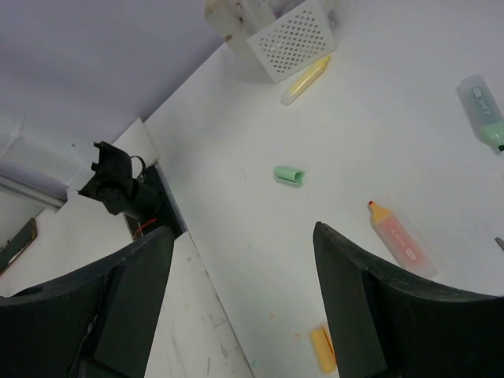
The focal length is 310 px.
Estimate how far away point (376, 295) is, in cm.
7.5
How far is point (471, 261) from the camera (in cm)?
29.5
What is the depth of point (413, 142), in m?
0.374
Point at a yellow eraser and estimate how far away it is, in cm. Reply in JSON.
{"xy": [320, 336], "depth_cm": 32.2}
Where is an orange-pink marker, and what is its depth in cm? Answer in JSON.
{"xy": [396, 238], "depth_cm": 32.6}
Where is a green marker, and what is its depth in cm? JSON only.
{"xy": [483, 112], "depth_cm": 33.4}
